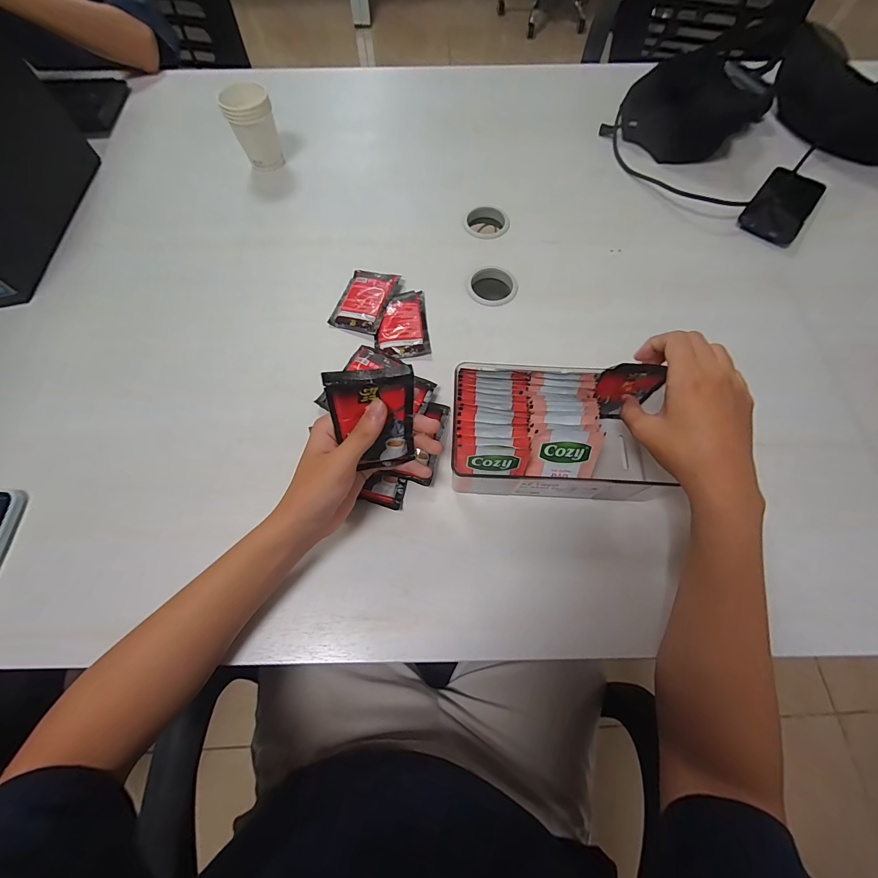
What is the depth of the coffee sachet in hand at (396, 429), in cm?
30.7
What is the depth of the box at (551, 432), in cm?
36.7
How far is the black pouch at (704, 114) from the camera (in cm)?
57.9
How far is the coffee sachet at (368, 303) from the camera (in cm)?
47.6
